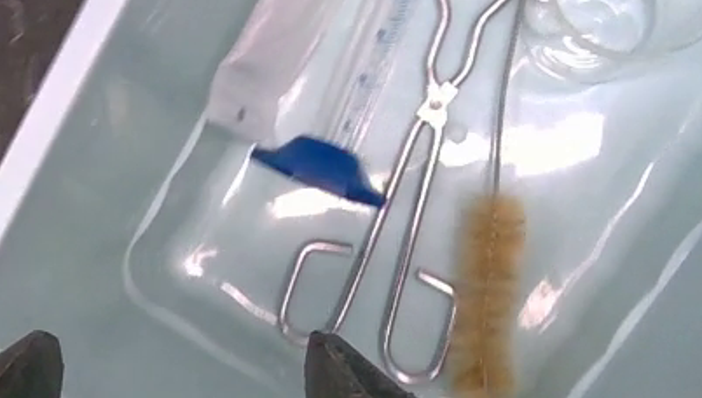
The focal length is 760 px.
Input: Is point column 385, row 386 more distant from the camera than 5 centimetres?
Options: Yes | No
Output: Yes
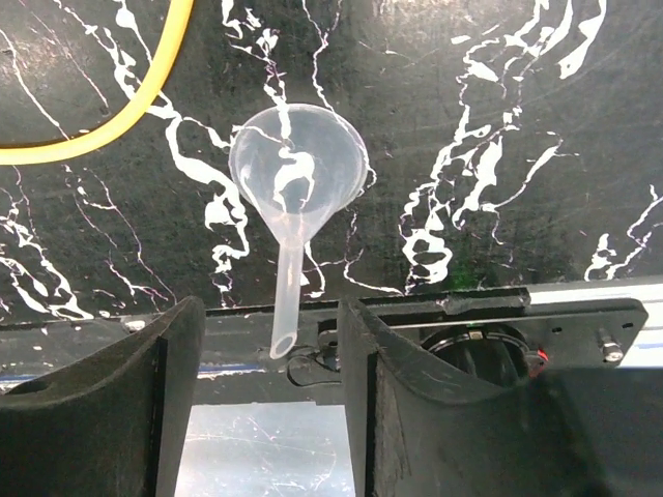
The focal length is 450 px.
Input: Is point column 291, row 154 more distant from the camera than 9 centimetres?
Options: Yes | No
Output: Yes
